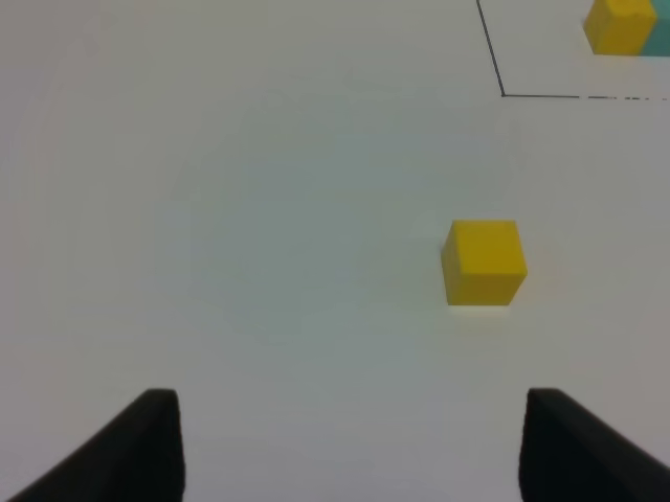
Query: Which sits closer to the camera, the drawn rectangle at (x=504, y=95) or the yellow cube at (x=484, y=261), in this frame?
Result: The yellow cube is in front.
